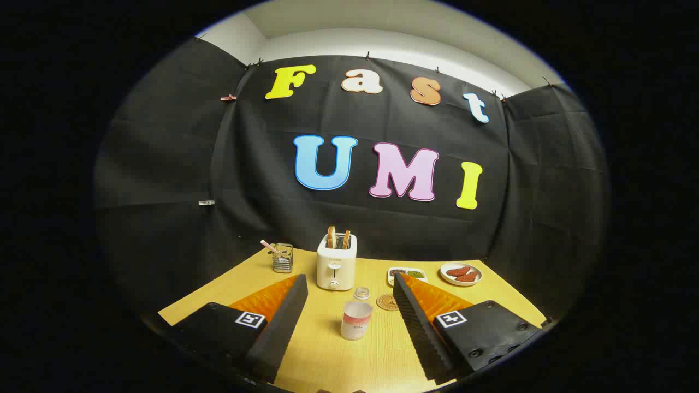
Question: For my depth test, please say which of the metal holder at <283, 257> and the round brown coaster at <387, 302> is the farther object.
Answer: The metal holder

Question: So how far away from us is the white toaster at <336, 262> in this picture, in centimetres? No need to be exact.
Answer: Approx. 50 cm

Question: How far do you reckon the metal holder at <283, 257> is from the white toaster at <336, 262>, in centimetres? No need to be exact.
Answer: Approx. 22 cm

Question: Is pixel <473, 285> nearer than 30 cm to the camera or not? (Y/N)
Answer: N

